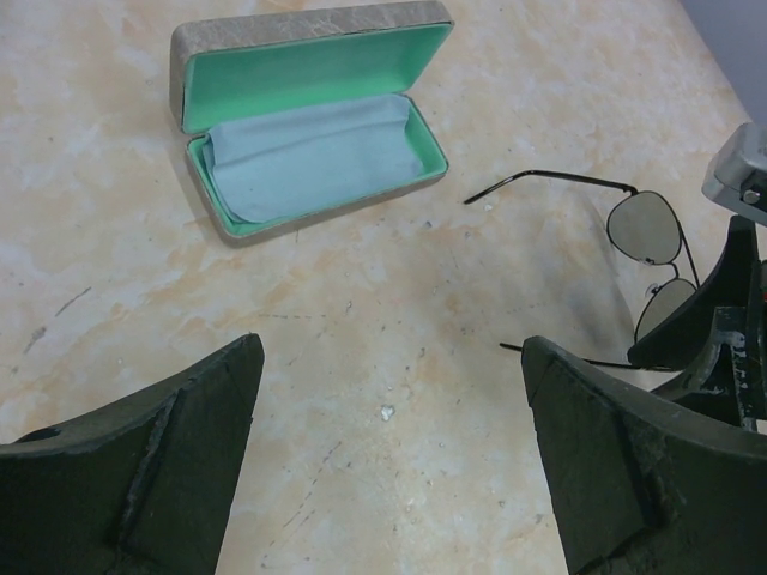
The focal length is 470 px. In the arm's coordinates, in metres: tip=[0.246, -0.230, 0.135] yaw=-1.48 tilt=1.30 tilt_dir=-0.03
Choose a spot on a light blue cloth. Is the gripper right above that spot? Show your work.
Light blue cloth: at (305, 161)
Where the gripper would land: (311, 405)
Offset right in the image ≈ -0.017 m
Offset up in the image ≈ 0.145 m
Image right, in the arm's axes = (cos(yaw), sin(yaw)) = (cos(-1.48), sin(-1.48)) = (0.091, -0.996)
Image up, in the arm's axes = (-sin(yaw), cos(yaw)) = (0.996, 0.091)
Move = offset right * image right + offset up * image up = -0.017 * (0.091, -0.996) + 0.145 * (0.996, 0.091) = (0.143, 0.030) m
Target = tip + move = (0.246, -0.230) + (0.143, 0.030) = (0.389, -0.200) m
Distance to move = sqrt(0.143^2 + 0.030^2) = 0.146 m
Lined up (within 0.02 m)? 0.146 >= 0.02, so no
